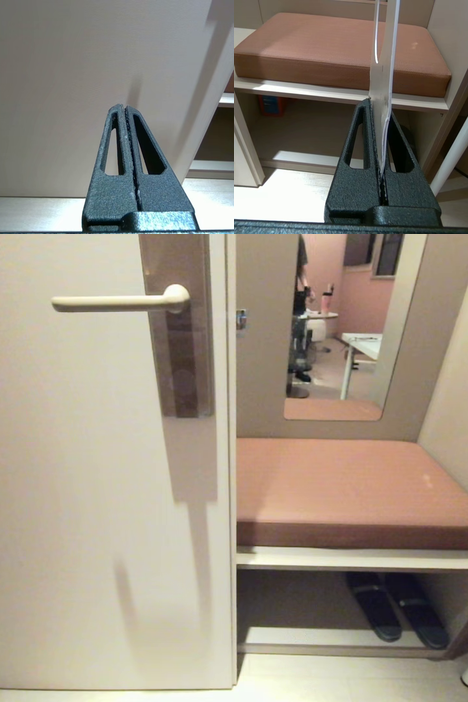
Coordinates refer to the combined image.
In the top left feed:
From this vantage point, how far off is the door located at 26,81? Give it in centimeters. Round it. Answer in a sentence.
The door located at 26,81 is at a depth of 50 centimeters.
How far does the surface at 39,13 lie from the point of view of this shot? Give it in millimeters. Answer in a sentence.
The surface at 39,13 appears at a camera distance of 409 millimeters.
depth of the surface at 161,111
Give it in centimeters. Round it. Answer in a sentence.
The z-distance from the camera to the surface at 161,111 is 57 centimeters.
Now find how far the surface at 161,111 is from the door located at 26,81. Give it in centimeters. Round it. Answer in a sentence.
The vector from the door located at 26,81 to the surface at 161,111 has a length of 35 centimeters.
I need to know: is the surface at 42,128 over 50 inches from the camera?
Nope
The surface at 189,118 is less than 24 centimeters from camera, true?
Nope
